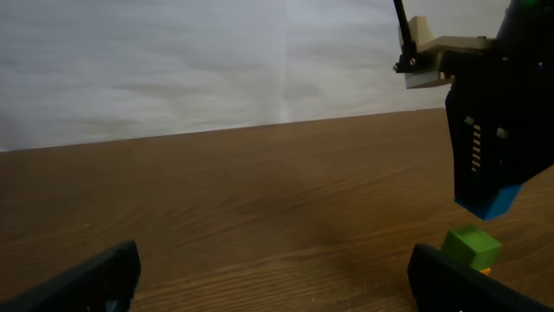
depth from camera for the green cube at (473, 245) Depth: 0.205 meters.
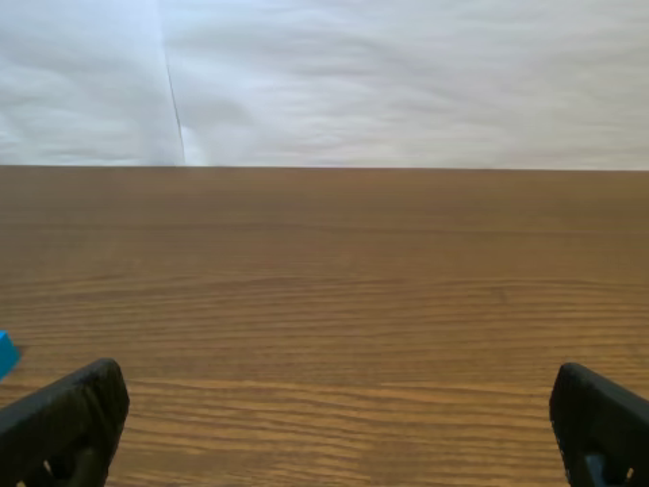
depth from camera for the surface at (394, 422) Depth: 0.285 meters.
